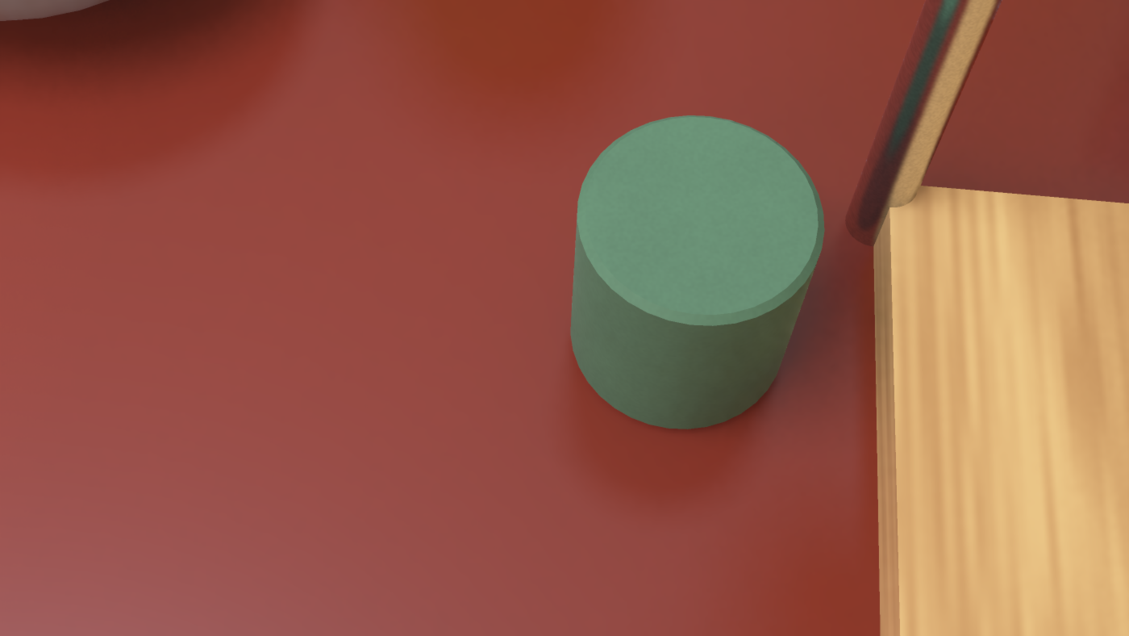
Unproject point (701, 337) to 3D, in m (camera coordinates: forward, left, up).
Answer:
(0.215, -0.021, -0.003)

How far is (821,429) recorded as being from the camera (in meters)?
0.25

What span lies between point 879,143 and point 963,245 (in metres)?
0.03

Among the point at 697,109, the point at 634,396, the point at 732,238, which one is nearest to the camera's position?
the point at 732,238

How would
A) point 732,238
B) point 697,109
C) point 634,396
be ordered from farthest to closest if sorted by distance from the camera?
point 697,109 → point 634,396 → point 732,238

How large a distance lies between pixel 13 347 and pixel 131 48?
2.66 inches

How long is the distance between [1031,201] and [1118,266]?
19 millimetres

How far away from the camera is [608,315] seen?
0.22 meters

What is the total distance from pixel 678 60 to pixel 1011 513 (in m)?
0.11

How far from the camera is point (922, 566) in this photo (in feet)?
0.73

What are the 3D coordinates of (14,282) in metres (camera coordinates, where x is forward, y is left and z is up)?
(0.257, 0.100, 0.006)

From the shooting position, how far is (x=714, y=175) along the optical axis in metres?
0.22

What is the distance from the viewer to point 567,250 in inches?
10.36

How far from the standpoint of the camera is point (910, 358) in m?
0.24

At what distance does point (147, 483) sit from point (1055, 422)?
152 millimetres

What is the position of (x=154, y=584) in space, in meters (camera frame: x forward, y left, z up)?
(0.231, 0.067, -0.043)

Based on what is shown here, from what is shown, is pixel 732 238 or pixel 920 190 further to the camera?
pixel 920 190

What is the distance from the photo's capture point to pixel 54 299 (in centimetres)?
25.6

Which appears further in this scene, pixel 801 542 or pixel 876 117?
pixel 876 117

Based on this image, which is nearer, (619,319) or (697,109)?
(619,319)

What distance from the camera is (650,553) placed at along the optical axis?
0.774ft

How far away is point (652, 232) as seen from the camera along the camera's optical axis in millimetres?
218

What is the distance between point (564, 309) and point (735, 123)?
0.164ft
